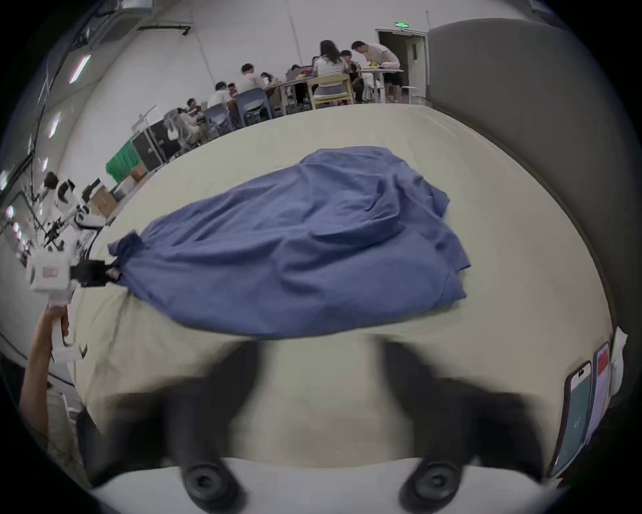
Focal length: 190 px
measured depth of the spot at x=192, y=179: 21.6 in
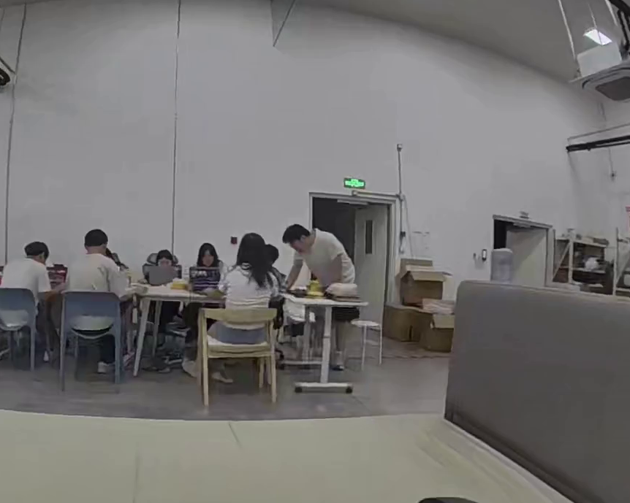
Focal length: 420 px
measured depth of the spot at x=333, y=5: 255.0 in
